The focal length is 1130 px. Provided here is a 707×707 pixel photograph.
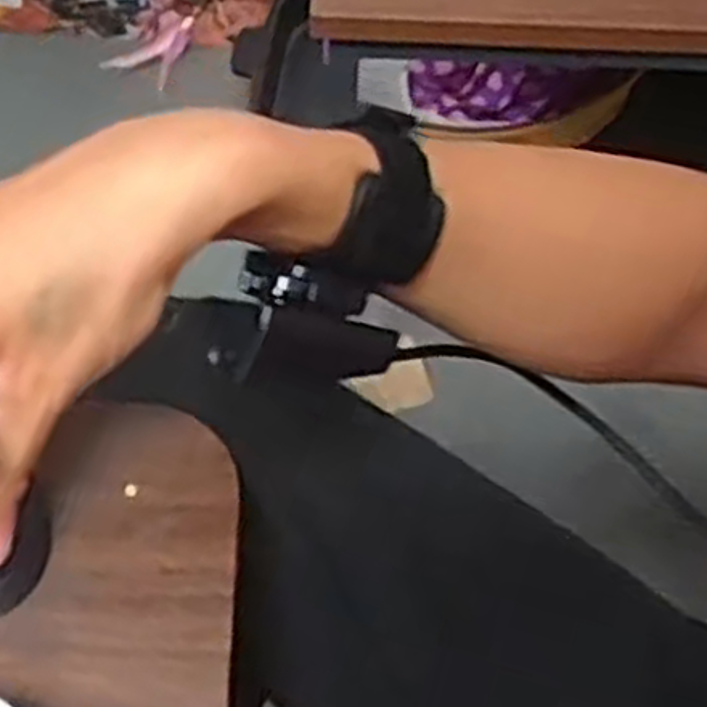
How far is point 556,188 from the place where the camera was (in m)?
0.396

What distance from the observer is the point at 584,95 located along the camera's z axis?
3.748ft

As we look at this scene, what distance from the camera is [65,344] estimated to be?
0.319 metres

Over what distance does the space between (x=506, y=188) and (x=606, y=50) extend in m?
0.506

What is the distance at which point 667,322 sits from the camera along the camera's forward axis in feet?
1.387

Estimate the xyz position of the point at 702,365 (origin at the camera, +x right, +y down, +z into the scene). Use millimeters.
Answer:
(138, 3, 462)

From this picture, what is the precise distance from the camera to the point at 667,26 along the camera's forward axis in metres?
0.823

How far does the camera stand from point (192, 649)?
0.383m

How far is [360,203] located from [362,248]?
0.68 inches

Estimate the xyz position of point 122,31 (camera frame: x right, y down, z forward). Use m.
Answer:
(-0.306, -0.427, 1.445)

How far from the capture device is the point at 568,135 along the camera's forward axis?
1140 millimetres

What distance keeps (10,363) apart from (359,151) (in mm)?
124

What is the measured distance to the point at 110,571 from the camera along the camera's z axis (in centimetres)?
39.7

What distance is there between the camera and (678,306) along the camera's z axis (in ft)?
1.379

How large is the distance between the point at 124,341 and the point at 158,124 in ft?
0.213

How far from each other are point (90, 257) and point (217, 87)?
3.837 ft

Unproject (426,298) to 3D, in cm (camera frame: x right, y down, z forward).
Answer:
(2.5, -2.0, 39.5)

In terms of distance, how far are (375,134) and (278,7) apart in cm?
109.8
